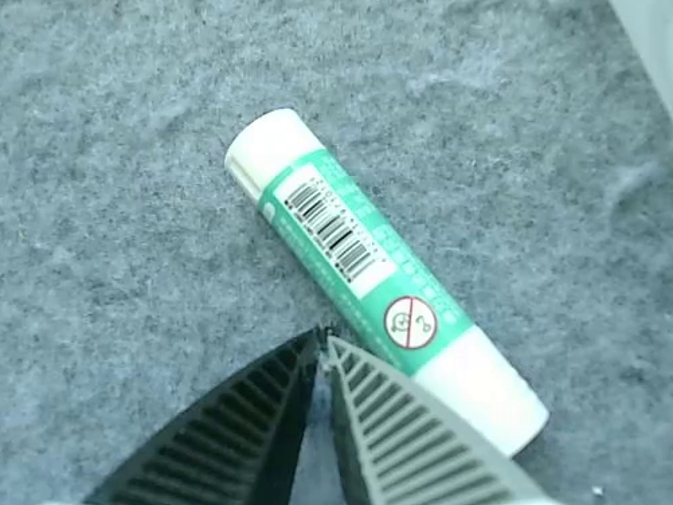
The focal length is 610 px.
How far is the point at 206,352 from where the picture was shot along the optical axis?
14.2cm

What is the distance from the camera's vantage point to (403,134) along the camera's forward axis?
0.447ft

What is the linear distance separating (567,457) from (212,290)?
85 mm

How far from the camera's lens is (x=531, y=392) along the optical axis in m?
0.12

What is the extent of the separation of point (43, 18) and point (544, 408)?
15.3 centimetres

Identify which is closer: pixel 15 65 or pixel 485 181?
pixel 485 181

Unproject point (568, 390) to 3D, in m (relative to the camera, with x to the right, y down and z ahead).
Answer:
(0.048, 0.028, 0.125)

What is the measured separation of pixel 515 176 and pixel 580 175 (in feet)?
0.04

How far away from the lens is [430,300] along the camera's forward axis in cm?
11.6

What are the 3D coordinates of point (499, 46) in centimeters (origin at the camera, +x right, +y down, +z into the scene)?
(3.6, -4.5, 13.3)

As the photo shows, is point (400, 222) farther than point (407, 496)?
Yes

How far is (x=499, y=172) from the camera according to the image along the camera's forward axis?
131 millimetres

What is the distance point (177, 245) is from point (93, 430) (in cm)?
4.9

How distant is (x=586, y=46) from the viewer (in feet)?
0.42

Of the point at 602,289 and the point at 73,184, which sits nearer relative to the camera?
the point at 602,289

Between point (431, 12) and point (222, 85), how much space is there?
5.2cm

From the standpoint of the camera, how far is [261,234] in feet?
0.46

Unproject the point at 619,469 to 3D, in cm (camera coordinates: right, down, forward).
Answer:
(5.7, 4.3, 12.2)

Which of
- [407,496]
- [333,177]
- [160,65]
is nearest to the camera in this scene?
[407,496]

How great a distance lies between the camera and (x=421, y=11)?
13.8 cm

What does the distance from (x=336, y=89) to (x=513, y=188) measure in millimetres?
46

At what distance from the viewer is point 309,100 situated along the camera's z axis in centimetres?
14.2

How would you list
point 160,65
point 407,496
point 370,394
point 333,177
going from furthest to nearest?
point 160,65
point 333,177
point 370,394
point 407,496
